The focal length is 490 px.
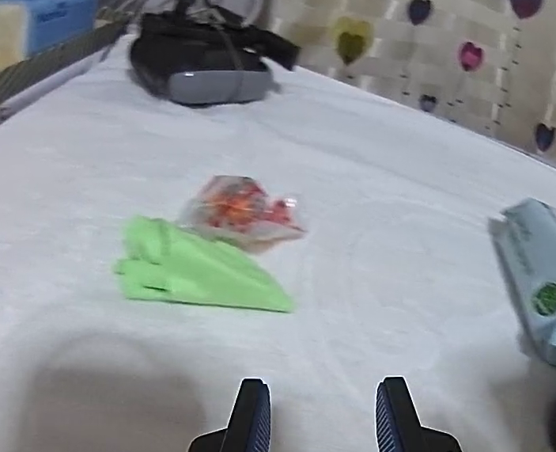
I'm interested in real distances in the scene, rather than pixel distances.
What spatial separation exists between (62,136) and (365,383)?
0.296 m

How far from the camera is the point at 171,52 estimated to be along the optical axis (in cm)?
42.9

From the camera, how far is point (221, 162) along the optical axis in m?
0.381

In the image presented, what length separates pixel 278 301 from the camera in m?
0.264

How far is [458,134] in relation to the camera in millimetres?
572

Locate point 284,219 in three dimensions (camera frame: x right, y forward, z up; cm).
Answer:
(0.4, 31.4, 0.4)

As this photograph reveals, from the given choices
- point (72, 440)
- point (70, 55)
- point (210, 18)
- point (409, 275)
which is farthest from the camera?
point (70, 55)

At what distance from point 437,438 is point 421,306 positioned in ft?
0.717

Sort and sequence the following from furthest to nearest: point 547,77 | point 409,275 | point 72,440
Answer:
point 547,77, point 409,275, point 72,440

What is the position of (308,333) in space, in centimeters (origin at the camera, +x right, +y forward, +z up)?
(1.6, 25.8, -5.8)

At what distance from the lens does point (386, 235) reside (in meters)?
0.351

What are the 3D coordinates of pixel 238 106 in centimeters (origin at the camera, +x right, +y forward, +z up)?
(-4.0, 47.4, 11.9)

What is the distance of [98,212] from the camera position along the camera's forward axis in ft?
0.983

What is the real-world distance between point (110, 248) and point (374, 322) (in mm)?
161

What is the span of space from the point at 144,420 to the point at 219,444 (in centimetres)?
11.9

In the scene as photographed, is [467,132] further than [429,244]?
Yes

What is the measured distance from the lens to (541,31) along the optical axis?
65.5cm

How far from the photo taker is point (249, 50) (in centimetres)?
47.8

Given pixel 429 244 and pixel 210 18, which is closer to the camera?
pixel 429 244

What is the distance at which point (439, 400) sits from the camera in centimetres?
23.7

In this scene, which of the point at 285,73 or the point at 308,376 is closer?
the point at 308,376

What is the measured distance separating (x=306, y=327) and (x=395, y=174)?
0.735ft

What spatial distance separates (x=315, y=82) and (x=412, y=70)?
220 mm
